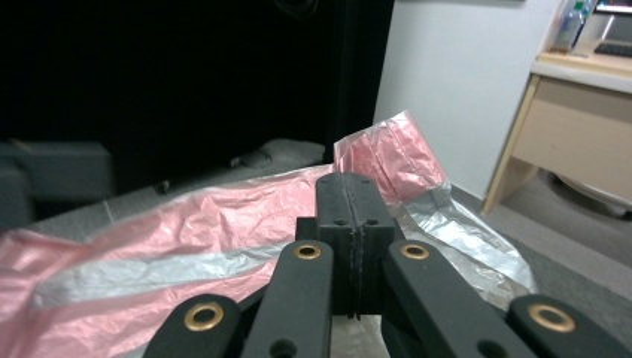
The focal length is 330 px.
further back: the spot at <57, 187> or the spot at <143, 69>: the spot at <143, 69>
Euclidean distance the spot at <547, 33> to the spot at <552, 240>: 88 cm
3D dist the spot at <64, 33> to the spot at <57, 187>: 112 cm
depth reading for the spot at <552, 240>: 144 cm
